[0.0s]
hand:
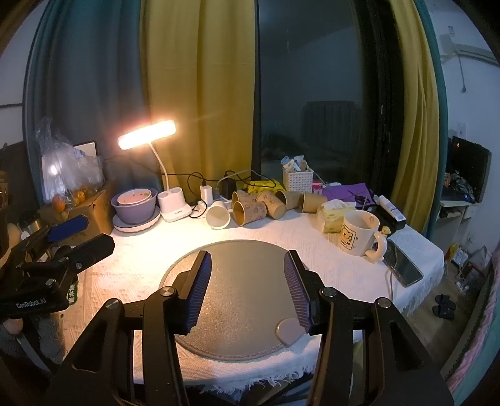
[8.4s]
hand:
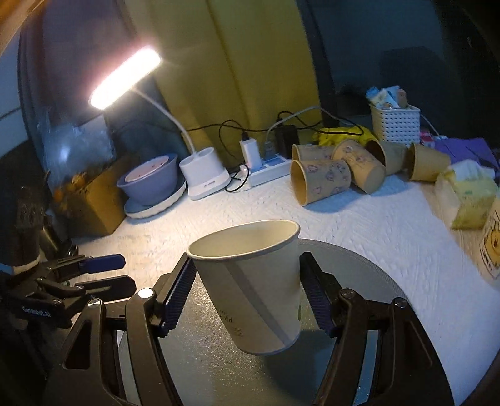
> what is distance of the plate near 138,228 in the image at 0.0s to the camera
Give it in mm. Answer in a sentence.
It's roughly 508 mm from the lens.
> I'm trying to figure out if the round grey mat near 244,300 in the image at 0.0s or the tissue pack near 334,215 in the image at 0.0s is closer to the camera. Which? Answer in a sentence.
It looks like the round grey mat is nearer.
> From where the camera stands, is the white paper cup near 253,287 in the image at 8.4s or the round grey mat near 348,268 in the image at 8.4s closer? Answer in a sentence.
The nearer one is the white paper cup.
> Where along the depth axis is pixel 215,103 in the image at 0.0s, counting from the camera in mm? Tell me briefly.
539 mm from the camera.
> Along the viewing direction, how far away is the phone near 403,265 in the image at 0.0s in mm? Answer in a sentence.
The camera is 334 mm from the phone near 403,265 in the image at 0.0s.
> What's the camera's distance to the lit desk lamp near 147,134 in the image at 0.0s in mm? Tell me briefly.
Around 409 mm.
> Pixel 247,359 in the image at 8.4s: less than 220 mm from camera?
yes
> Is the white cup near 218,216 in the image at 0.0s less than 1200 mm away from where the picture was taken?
yes
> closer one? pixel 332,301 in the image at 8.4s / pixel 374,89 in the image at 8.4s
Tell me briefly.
Closer: pixel 332,301 in the image at 8.4s
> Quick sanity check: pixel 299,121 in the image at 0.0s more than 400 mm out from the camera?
yes
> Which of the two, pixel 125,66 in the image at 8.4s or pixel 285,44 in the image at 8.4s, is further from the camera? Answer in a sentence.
That's pixel 285,44 in the image at 8.4s.
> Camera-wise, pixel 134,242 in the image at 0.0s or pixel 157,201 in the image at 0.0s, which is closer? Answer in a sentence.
Pixel 134,242 in the image at 0.0s sits closer.
